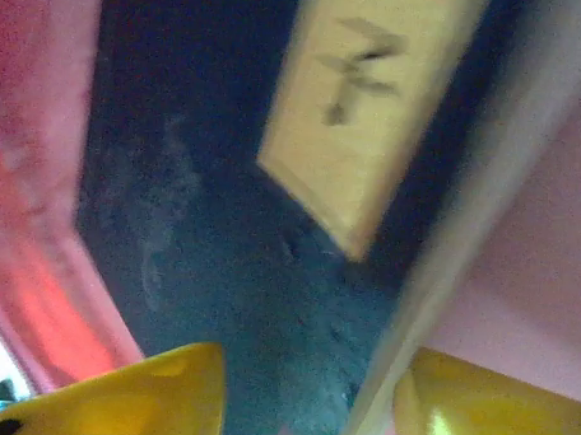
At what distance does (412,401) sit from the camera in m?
0.080

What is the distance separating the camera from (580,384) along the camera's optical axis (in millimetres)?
127

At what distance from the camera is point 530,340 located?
13.2 centimetres

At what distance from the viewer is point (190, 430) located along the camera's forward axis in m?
0.073

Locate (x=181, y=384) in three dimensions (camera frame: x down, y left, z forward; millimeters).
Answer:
(25, 16, 76)

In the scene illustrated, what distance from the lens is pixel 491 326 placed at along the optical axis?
0.458 ft

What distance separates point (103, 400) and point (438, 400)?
0.048m

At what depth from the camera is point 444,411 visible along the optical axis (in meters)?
0.069

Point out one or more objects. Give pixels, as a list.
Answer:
- tan label (405,50)
- dark blue book (189,215)

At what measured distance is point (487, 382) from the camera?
0.076m

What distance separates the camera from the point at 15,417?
0.067 meters

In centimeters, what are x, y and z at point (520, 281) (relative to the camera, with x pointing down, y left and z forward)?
(1.7, -6.0, 12.9)
